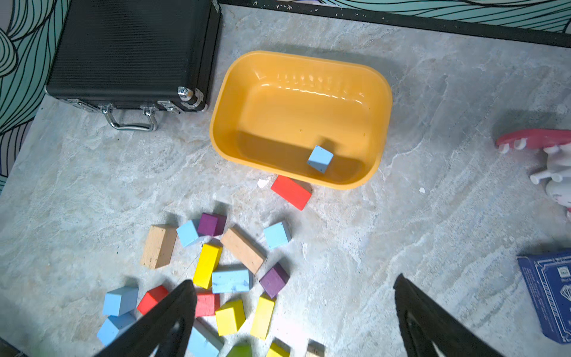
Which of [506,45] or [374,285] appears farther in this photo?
[506,45]

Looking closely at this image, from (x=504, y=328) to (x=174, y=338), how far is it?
392 millimetres

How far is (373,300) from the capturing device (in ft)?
0.945

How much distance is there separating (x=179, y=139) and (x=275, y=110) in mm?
189

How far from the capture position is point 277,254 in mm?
318

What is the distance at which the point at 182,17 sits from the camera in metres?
0.340

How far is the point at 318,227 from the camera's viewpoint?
31.5 centimetres

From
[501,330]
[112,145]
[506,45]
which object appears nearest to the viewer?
[501,330]

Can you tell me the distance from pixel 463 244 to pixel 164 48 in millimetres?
544

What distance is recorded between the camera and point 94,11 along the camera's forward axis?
0.375 meters

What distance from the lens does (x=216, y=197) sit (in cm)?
34.8

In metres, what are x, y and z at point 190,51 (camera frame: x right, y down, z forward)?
(-0.165, -0.192, 0.330)

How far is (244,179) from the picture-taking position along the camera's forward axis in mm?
345

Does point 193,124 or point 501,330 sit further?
point 193,124

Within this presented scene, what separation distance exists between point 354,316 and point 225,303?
0.194 metres

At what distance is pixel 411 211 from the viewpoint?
0.986 ft

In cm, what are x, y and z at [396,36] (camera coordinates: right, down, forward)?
(18.7, -22.9, 35.3)
